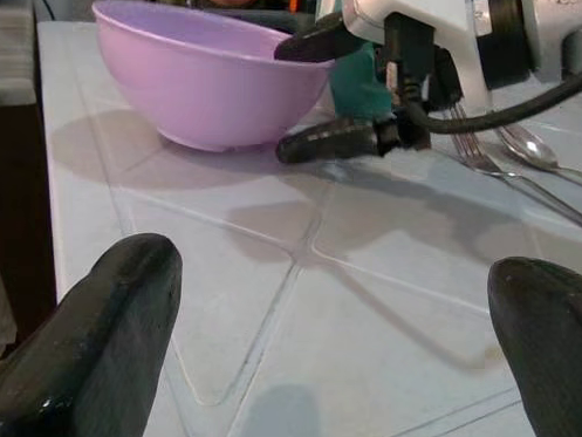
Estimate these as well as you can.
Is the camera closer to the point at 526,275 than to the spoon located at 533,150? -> yes
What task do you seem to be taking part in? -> Handling a purple bowl
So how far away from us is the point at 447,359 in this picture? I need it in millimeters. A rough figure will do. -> 176 millimeters
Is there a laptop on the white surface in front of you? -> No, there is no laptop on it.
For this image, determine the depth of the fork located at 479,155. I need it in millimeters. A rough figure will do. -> 344 millimeters
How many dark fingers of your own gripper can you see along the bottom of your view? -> Two fingers
